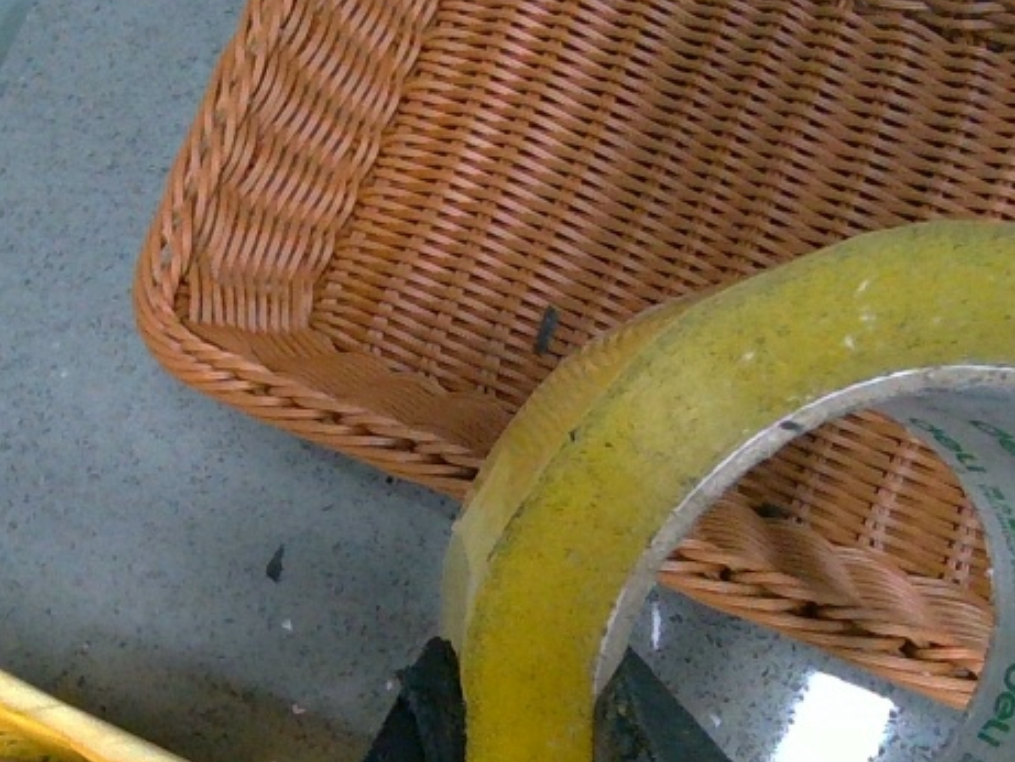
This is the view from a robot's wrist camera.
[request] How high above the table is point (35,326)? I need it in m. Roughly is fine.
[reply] Its height is 0.00 m.
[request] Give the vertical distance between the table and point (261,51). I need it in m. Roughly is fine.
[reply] It's 0.06 m up.
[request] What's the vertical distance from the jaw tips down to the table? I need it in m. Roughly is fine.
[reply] The drop is 0.19 m.
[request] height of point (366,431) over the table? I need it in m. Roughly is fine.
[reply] It's 0.06 m up.
